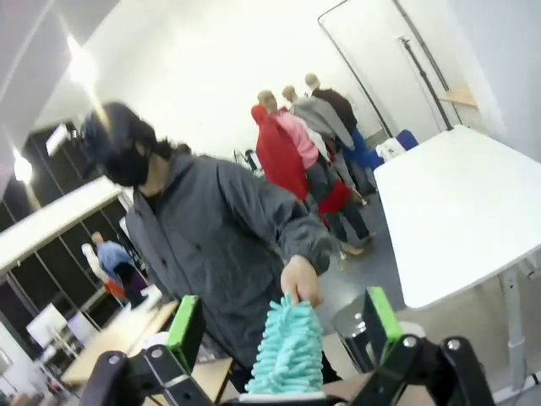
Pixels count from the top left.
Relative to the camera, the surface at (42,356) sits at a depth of 11.9 ft.
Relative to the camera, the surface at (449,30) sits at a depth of 3.5 ft.
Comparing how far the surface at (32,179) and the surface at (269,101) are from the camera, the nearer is the surface at (269,101).
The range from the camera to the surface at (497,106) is 3.3 ft.
